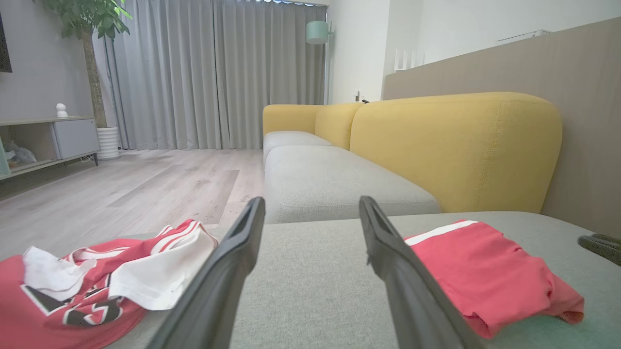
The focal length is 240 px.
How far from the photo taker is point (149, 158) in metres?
2.83

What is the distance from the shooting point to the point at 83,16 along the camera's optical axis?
7.402 ft

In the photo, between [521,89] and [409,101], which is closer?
[521,89]

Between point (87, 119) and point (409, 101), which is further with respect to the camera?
point (87, 119)

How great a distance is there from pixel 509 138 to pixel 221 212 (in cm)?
140.6

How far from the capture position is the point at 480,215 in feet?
1.84

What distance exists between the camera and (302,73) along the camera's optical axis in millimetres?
3611

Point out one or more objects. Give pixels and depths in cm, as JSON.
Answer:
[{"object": "shorts", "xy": [485, 271], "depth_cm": 26.5}]

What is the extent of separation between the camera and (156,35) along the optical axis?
122.39 inches

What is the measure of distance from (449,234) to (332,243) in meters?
0.18

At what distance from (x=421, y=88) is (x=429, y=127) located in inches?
26.91

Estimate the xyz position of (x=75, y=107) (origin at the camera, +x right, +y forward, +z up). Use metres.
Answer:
(-2.624, 2.520, 0.869)

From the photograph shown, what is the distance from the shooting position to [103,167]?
2348 millimetres

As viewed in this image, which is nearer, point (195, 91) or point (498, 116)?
point (498, 116)

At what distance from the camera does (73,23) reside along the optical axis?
2.32 meters

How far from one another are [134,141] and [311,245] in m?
4.04

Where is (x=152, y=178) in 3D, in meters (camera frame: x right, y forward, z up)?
(-1.397, 2.065, 0.056)

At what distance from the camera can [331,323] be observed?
24.7 cm
